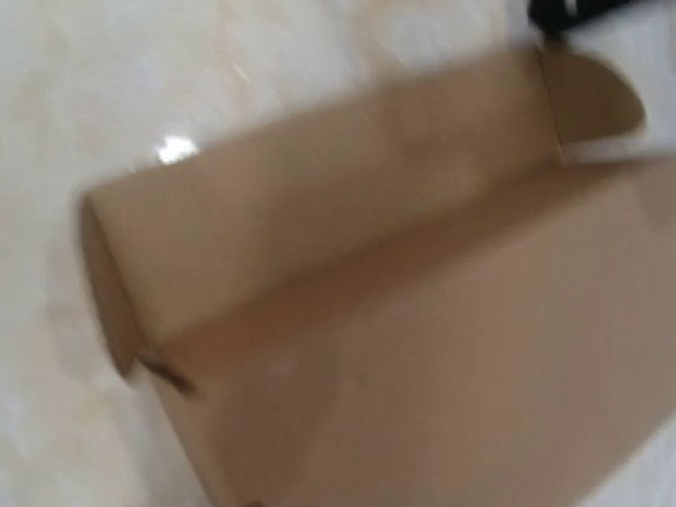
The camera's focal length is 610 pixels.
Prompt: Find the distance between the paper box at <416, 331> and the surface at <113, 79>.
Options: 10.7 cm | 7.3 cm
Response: 10.7 cm

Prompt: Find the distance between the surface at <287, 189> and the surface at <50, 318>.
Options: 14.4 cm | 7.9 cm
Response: 7.9 cm

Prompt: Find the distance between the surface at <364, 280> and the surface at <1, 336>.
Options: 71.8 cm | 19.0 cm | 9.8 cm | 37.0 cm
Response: 9.8 cm

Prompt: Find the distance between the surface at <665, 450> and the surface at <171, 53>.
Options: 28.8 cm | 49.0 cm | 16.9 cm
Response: 28.8 cm

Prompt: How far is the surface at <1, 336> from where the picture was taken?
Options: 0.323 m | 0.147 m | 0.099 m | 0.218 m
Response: 0.147 m

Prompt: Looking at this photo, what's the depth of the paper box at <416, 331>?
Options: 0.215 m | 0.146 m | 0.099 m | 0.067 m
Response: 0.146 m

